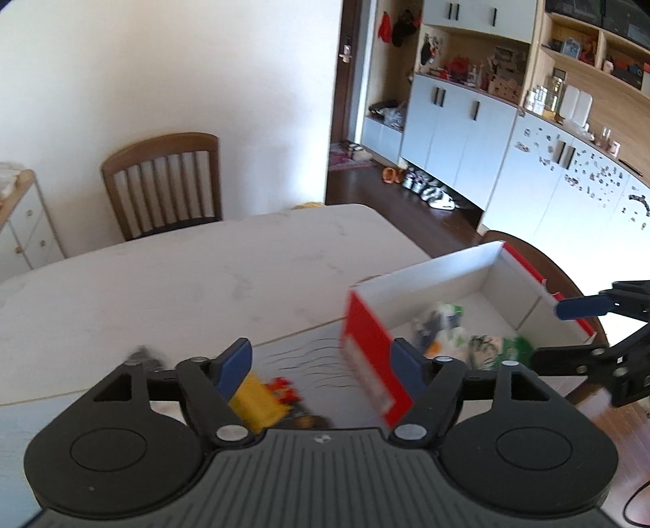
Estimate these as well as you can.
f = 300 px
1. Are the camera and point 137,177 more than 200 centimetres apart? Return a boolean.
False
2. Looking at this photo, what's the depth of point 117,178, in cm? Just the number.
88.4
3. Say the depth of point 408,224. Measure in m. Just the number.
2.055
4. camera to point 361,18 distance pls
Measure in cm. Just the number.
214.4
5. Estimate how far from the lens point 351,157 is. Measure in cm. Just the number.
278.9
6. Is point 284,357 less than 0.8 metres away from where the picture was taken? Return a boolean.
True
